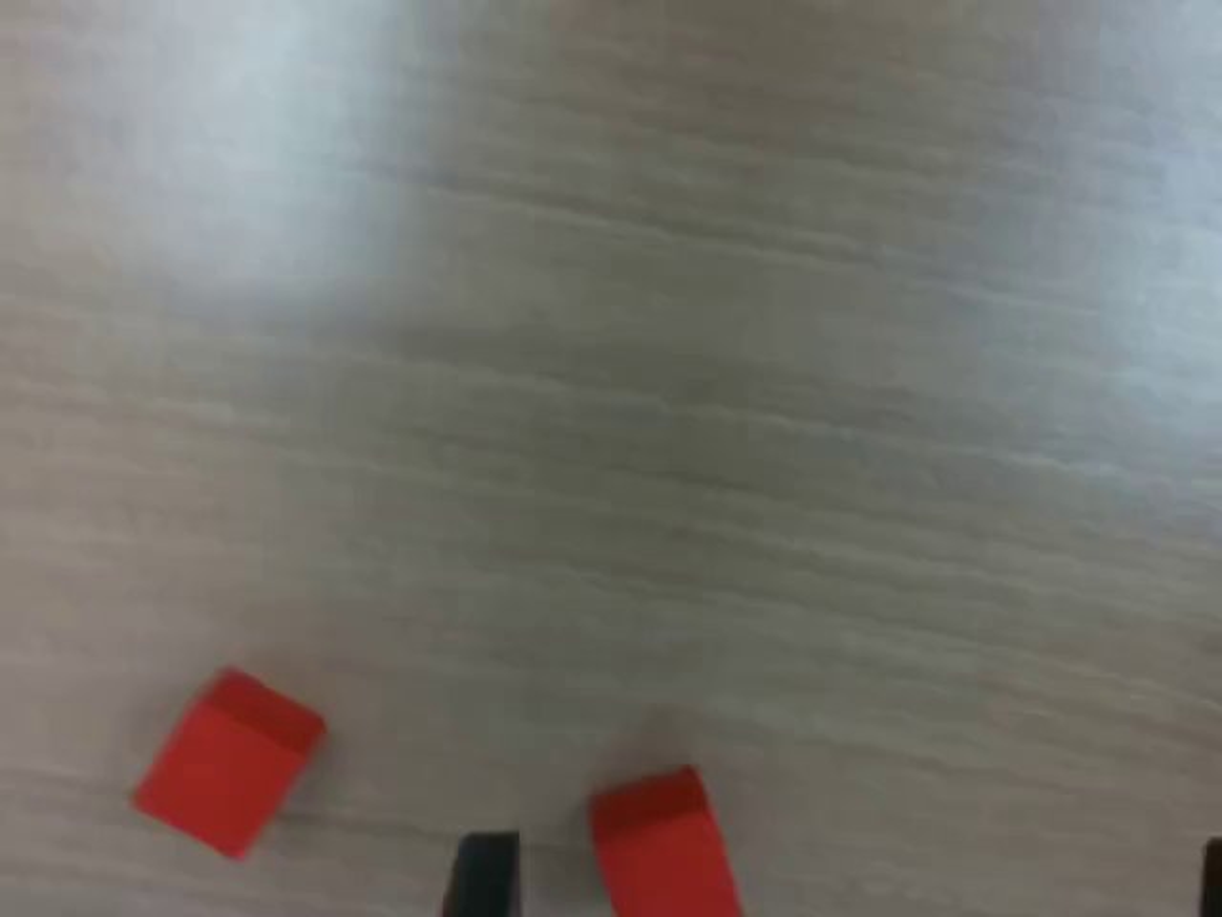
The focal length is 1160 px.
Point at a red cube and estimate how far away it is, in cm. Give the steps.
Position in the image: (222, 774)
Endpoints: (176, 729), (283, 795)
Size in pixels = √((283 − 176)² + (795 − 729)²) = 126 px
Physical size ≈ 2.5 cm
Depth = focal length × physical size / size in pixels = 1160 × 2.5 / 126 = 23.0 cm
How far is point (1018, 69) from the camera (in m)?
0.255
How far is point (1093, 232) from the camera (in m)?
0.259
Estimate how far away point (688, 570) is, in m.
0.261
